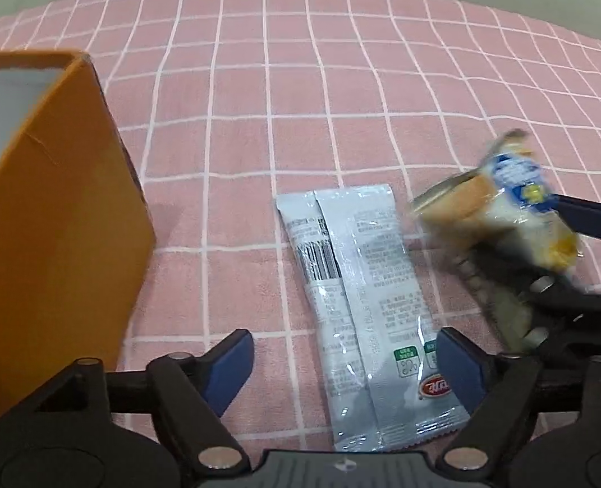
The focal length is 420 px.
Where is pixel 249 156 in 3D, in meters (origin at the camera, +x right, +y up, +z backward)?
(-0.030, 0.050, -0.237)

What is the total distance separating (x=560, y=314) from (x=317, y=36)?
27.1 cm

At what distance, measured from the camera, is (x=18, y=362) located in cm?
10.0

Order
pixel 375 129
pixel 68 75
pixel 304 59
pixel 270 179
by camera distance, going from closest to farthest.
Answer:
pixel 68 75 < pixel 270 179 < pixel 375 129 < pixel 304 59

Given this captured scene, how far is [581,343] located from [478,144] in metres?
0.181

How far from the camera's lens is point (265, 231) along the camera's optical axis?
0.700 feet

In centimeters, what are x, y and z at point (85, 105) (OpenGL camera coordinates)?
(-7.0, 4.4, -11.7)

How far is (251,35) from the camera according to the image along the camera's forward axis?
29.8cm

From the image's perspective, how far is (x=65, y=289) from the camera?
125 millimetres

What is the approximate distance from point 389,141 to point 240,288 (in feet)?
0.422

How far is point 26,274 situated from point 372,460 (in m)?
0.103

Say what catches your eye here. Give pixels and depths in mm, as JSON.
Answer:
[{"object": "flat packet", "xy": [371, 311], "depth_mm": 185}, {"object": "paper bag", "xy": [33, 221], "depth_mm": 103}, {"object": "tabletop", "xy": [342, 86], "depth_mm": 273}]

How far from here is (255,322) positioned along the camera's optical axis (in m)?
0.190

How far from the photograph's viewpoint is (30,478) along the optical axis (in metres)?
0.049

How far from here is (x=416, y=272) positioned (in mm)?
204

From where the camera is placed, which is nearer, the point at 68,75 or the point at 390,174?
the point at 68,75

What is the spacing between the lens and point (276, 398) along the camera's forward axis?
17.3 cm

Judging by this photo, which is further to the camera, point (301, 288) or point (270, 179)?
point (270, 179)
